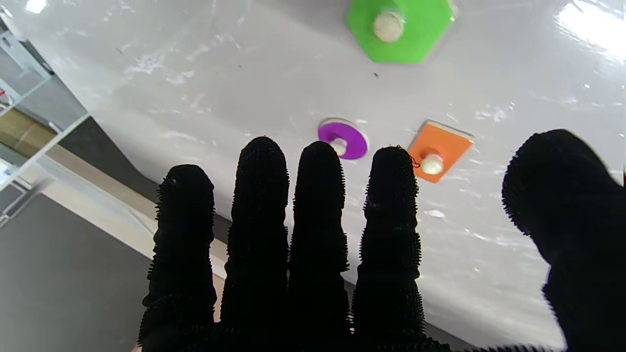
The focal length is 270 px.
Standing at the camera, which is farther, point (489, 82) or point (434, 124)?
point (434, 124)

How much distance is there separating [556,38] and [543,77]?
0.018 metres

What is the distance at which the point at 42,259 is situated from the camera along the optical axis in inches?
19.86

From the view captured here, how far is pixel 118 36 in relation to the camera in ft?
0.768

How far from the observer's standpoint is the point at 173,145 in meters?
0.383

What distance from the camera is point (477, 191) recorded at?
0.655 ft

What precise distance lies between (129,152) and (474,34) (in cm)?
57.6

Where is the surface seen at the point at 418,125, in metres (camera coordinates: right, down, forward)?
(0.072, -0.035, 0.175)

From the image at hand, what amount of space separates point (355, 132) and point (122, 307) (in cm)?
55.5

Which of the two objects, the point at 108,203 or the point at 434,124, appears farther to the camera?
the point at 108,203

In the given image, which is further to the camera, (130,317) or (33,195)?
(33,195)

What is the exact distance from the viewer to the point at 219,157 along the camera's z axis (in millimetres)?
351

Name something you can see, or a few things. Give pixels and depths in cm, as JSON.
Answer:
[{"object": "orange rectangle", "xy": [437, 151], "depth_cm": 18.1}]

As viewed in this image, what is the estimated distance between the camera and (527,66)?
122 millimetres

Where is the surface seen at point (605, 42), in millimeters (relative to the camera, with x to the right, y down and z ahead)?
(117, -54, 103)

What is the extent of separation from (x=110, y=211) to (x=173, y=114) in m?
0.413

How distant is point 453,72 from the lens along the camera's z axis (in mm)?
138

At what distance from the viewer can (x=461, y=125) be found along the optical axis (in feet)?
0.528
